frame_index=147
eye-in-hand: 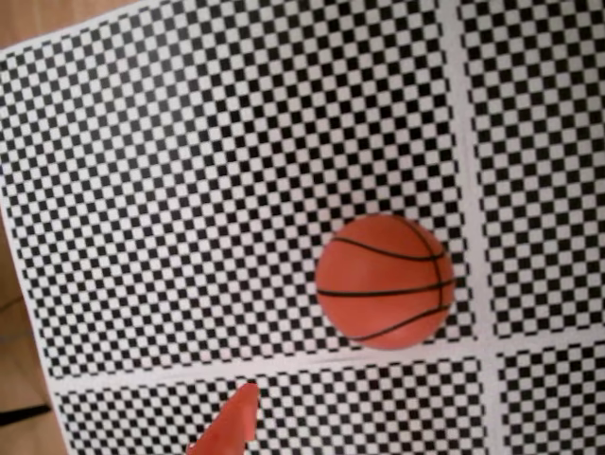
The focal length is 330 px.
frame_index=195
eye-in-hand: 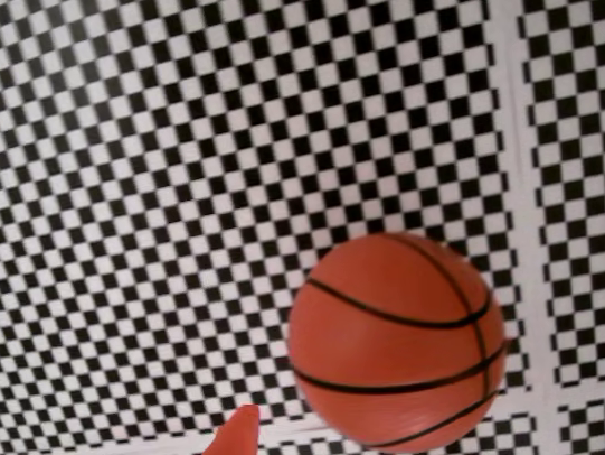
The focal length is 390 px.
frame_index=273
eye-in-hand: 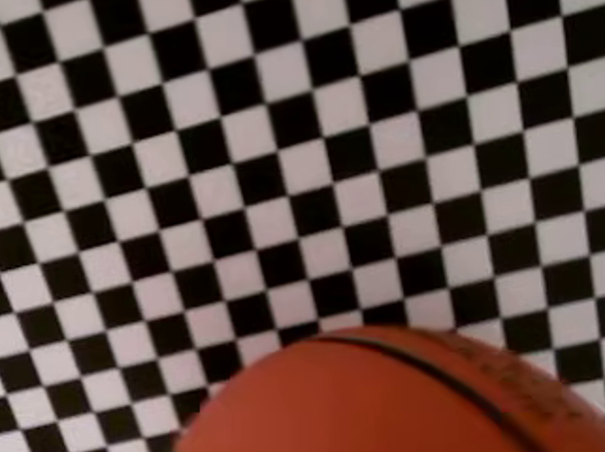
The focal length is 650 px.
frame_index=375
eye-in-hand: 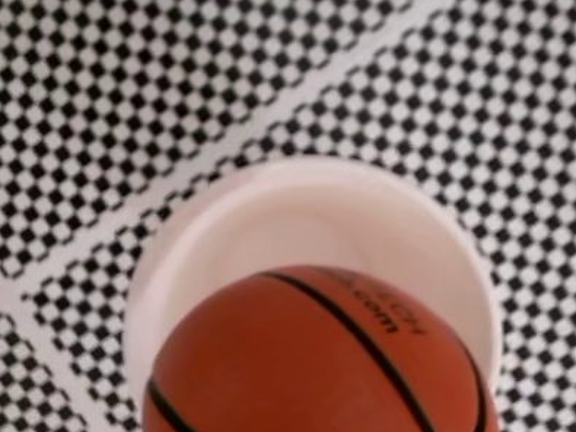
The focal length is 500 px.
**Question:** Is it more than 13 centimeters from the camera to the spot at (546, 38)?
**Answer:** yes

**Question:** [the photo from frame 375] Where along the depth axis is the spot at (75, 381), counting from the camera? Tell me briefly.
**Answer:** Approximately 21.7 centimeters.

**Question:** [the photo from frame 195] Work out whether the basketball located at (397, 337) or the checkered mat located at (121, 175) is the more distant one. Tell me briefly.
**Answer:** Probably the checkered mat.

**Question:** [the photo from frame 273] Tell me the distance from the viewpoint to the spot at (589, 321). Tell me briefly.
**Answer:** Somewhere near 11.2 centimeters.

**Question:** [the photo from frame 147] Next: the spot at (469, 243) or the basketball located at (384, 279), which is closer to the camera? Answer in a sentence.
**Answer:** The basketball located at (384, 279) is nearer the lens.

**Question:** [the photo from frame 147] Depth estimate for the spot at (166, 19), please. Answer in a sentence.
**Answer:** The camera is 18.4 centimeters from the spot at (166, 19).

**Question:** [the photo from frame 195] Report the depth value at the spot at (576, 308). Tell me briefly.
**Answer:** 14.5 centimeters, roughly.

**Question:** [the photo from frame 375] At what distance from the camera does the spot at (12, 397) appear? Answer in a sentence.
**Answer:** I'd estimate 21.5 centimeters.

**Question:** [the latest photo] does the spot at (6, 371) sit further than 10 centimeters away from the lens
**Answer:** yes

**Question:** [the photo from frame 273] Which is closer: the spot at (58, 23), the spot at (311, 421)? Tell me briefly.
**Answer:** The spot at (311, 421).

